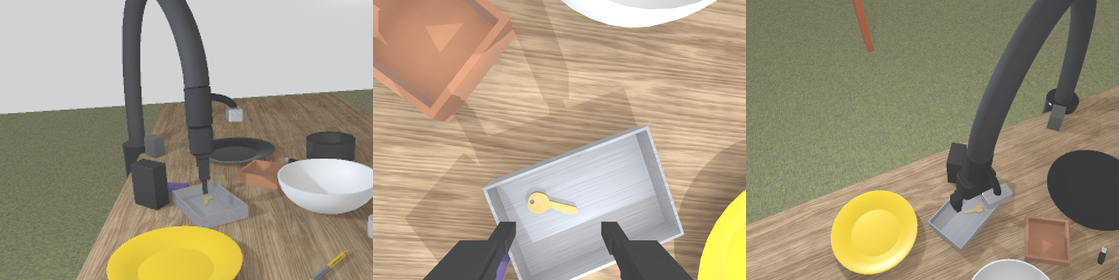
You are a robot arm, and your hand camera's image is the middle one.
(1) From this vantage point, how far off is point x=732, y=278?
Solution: 6.8 in
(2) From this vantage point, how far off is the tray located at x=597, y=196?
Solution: 6.4 in
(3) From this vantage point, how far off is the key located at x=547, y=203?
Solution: 6.1 in
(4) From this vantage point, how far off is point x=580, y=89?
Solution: 6.3 in
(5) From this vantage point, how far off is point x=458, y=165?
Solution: 6.1 in
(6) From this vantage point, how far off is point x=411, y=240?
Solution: 6.1 in
